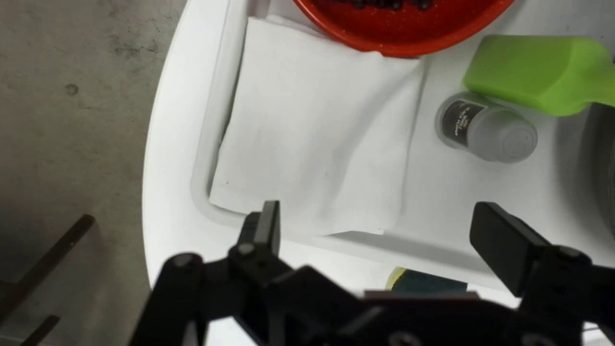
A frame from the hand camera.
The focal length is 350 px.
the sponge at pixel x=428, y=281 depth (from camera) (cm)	32
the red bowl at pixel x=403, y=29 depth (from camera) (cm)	25
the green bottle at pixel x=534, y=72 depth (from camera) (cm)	20
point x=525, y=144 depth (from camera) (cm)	22
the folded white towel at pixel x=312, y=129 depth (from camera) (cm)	26
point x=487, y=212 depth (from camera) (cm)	15
